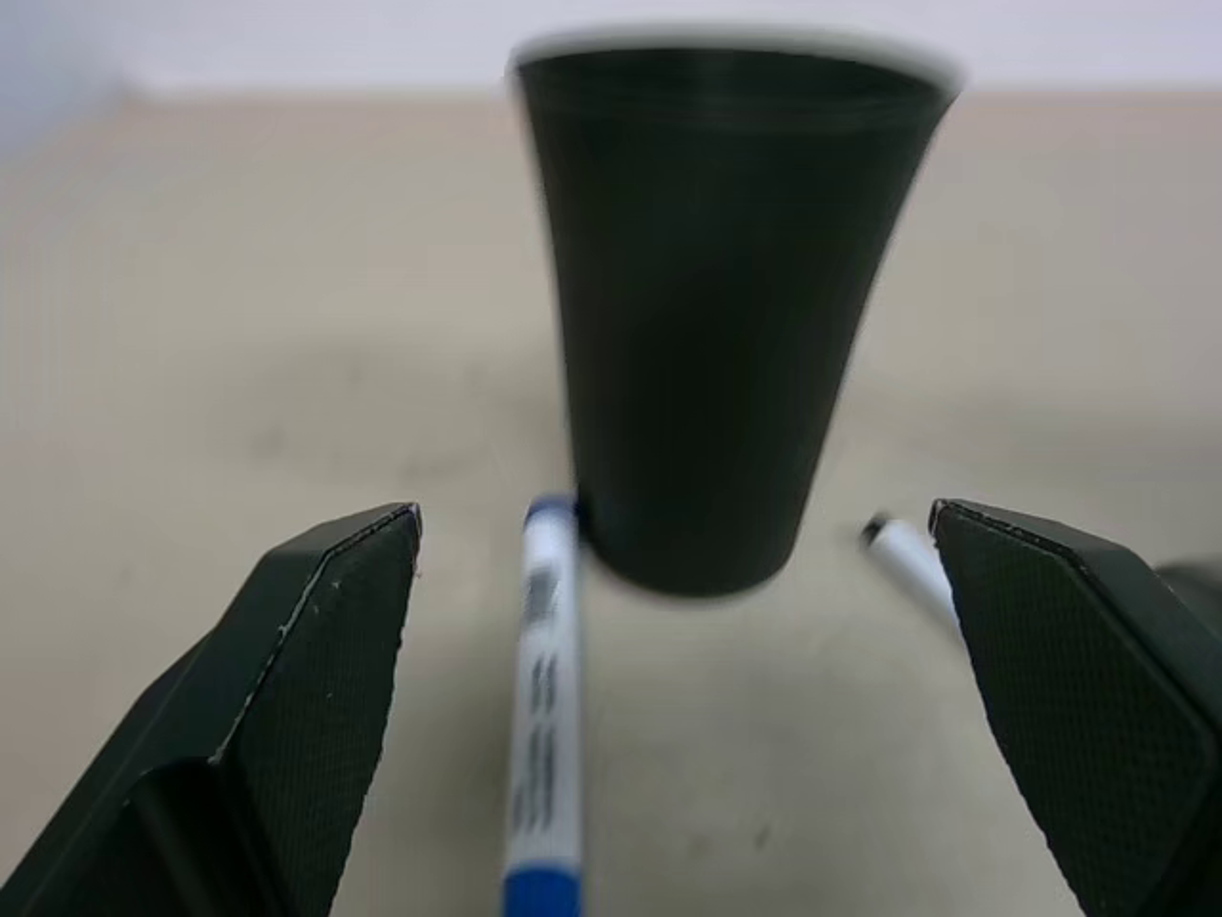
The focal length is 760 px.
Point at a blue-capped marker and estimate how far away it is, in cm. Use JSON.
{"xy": [541, 887], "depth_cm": 12.6}
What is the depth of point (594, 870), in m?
0.135
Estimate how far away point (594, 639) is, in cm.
17.8
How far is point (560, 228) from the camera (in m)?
0.146
